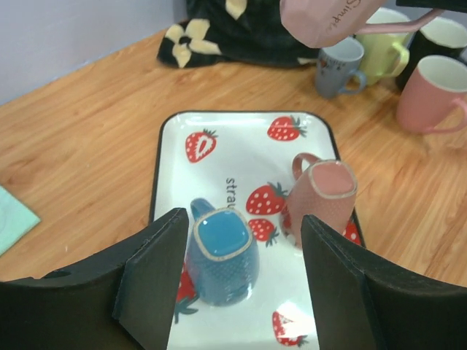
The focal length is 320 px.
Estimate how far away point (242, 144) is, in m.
0.49
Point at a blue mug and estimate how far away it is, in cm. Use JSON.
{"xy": [221, 251], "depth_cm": 27.8}
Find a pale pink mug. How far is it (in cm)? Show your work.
Position in the image: (443, 80)
Edges: (433, 133), (438, 55)
Size in the image = sqrt((438 - 433)^2 + (133 - 55)^2) = 78 px
True size ≈ 11.8 cm
Distance = focal length * true size / size in the image = 320 * 11.8 / 78 = 48.4 cm
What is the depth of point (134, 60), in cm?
59.2
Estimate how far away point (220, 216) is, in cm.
29.8
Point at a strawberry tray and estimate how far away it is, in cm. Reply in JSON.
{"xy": [225, 152], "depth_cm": 47.6}
